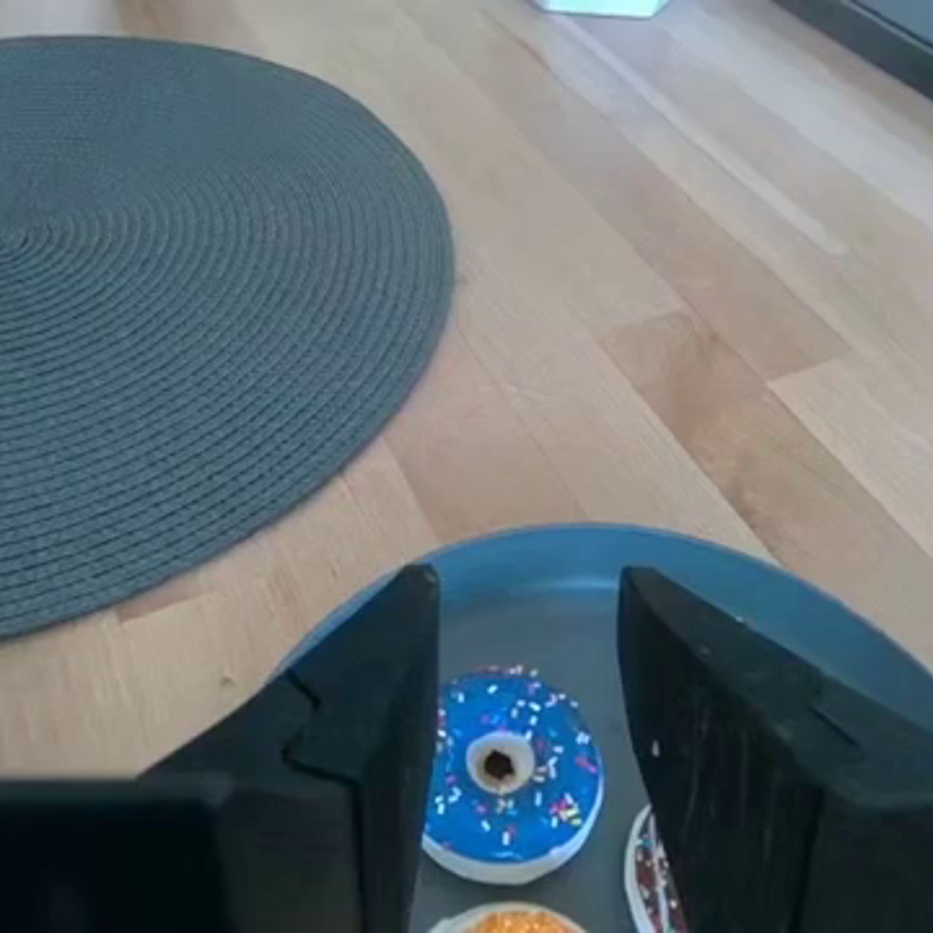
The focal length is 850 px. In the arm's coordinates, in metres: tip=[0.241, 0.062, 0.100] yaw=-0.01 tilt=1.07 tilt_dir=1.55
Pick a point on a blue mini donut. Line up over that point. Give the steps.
Blue mini donut: at (509, 768)
Spot straight below the gripper: (509, 846)
Error right in the picture ≈ 0.001 m
Error up in the picture ≈ 0.019 m
Picture right, in the arm's axes = (cos(yaw), sin(yaw)) = (cos(-0.01), sin(-0.01)) = (1.000, -0.010)
Picture up, in the arm's axes = (-sin(yaw), cos(yaw)) = (0.010, 1.000)
Move = error right × picture right + error up × picture up = 0.001 × (1.000, -0.010) + 0.019 × (0.010, 1.000) = (0.001, 0.019) m
Target = tip + move = (0.241, 0.062) + (0.001, 0.019) = (0.242, 0.081) m
Distance to move = √(0.001² + 0.019²) = 0.019 m
Lined up before the move (within 0.02 m)? 0.019 < 0.02, so yes
